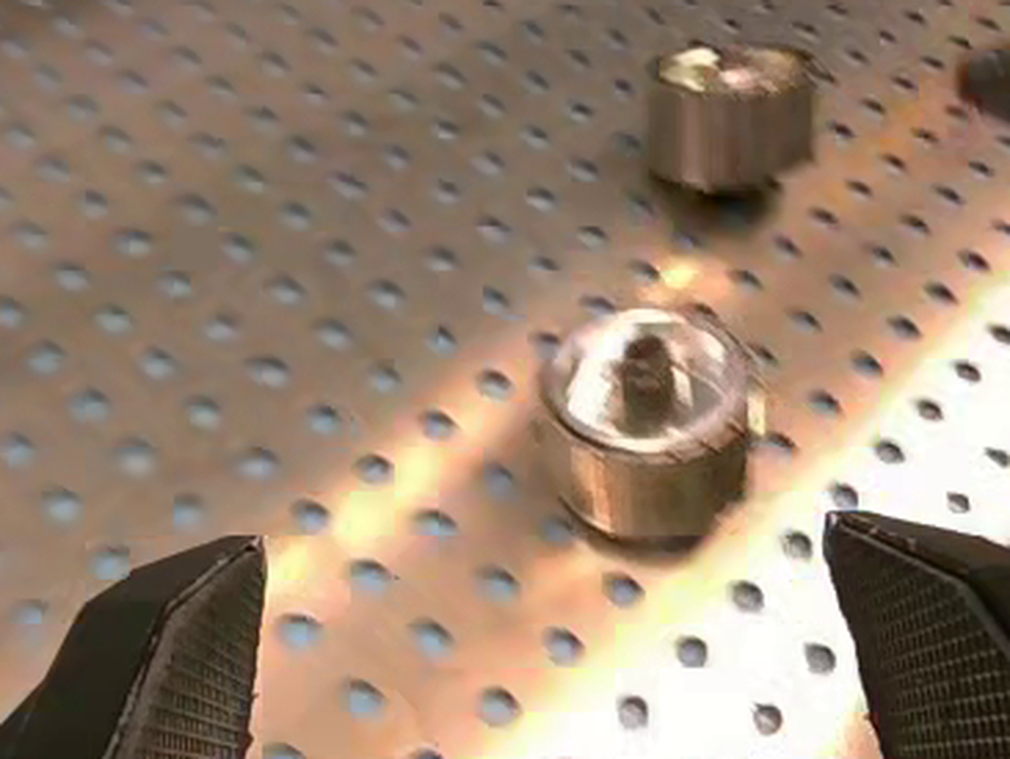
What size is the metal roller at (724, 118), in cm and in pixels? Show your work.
Physical size ≈ 4.3 cm
Edge pixels: (649, 118), (812, 118)
Size in the image = 812 - 649 = 163 px
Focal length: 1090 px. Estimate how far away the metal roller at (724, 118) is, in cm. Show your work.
Depth = focal length * physical size / size in the image = 1090 * 4.3 / 163 = 28.8 cm
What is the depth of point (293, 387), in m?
0.264
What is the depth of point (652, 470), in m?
0.227
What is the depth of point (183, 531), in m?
0.239
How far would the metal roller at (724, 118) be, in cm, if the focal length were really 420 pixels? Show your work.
Depth = focal length * physical size / size in the image = 420 * 4.3 / 163 = 11.1 cm
